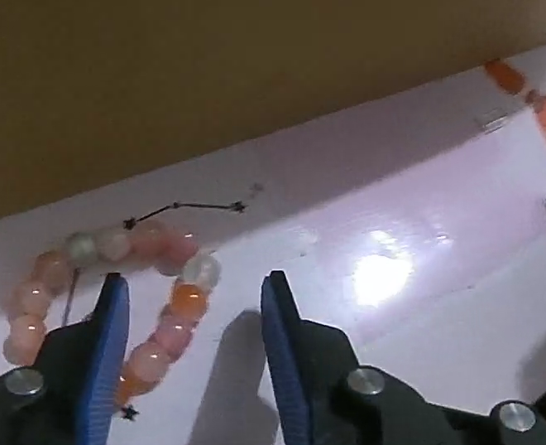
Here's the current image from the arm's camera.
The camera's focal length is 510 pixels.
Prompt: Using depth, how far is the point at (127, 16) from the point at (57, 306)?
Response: 7.7 cm

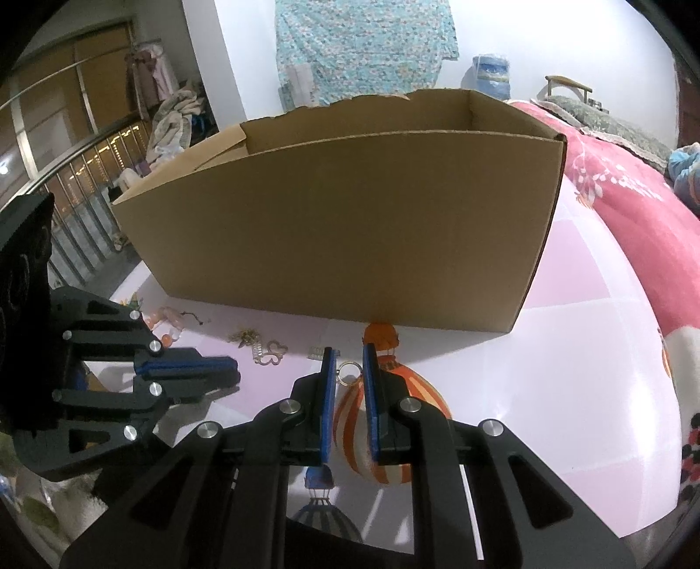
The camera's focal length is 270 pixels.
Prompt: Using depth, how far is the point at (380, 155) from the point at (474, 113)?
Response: 21.0 cm

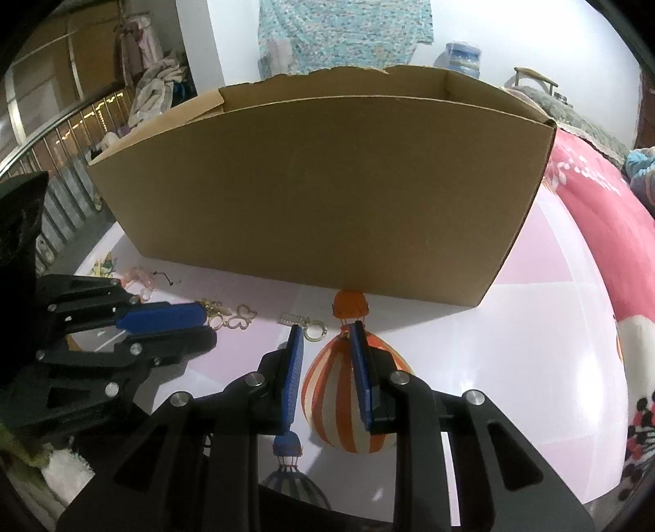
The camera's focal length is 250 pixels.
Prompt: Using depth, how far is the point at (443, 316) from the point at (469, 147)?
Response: 9.8 cm

